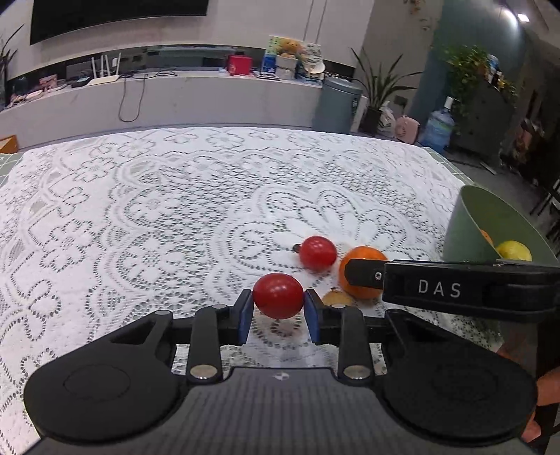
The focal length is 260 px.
Camera distance of the surface at (416, 48)?
=> 167 cm
So how far away from us is the surface at (255, 348) in this picture?
=> 16 cm
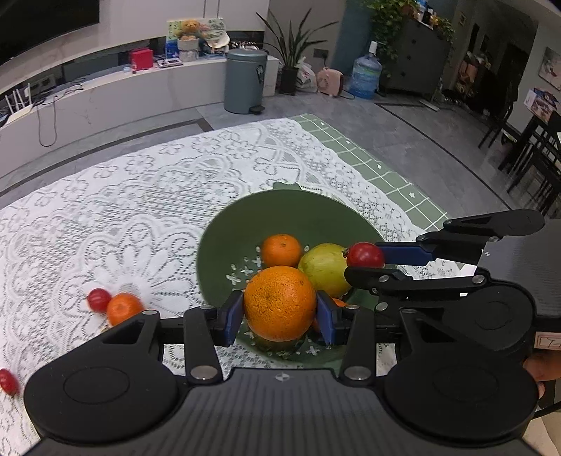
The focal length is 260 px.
Camera distance of the surface at (435, 116)?
=> 236 cm
So how far away from us is the surface at (197, 208) in this picture?
=> 38 cm
